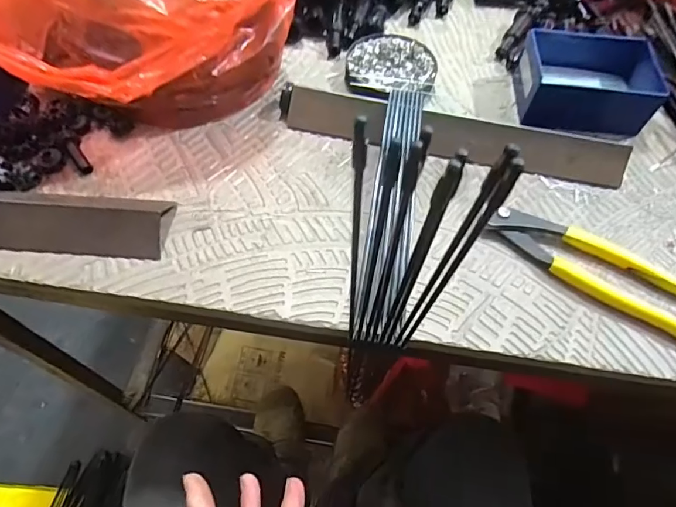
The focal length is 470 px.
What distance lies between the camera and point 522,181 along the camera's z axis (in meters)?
0.40

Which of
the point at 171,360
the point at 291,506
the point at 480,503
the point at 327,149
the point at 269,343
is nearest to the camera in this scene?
the point at 291,506

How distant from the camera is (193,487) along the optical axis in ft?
0.88

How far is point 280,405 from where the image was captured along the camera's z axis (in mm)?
896

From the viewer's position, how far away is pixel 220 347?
3.382ft

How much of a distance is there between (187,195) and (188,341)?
0.81 m

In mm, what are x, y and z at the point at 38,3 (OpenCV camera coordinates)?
(-205, -171, 323)

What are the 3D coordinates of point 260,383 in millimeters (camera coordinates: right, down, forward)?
(-162, 272, 981)

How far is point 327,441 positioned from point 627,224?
0.70 meters

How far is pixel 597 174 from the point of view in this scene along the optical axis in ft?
1.30

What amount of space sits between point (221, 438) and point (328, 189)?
0.33 metres

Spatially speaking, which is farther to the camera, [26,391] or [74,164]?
[26,391]

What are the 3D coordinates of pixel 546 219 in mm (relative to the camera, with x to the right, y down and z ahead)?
(168, -28, 380)

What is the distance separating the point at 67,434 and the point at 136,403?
250 millimetres

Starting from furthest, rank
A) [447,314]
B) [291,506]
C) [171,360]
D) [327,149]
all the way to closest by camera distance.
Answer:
1. [171,360]
2. [327,149]
3. [447,314]
4. [291,506]

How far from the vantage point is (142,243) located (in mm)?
335

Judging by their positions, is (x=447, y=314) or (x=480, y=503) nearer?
(x=447, y=314)

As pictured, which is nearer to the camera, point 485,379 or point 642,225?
point 642,225

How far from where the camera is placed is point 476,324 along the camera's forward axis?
325mm

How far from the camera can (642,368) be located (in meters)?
0.32

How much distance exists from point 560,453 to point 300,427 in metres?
0.64

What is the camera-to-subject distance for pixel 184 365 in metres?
1.12

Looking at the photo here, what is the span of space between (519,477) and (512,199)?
30.5 centimetres
